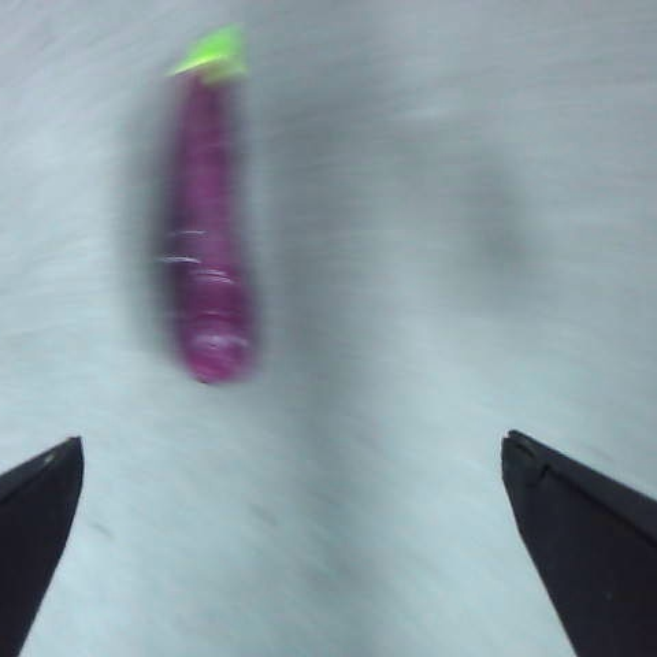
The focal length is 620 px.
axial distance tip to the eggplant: 14.4cm
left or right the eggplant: left
